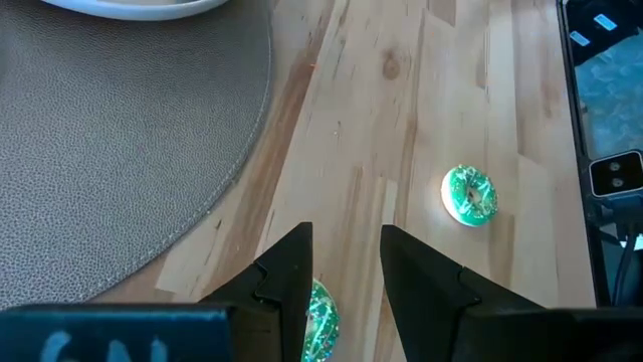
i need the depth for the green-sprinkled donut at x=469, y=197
24.9 cm
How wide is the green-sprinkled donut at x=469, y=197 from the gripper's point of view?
4.9 cm
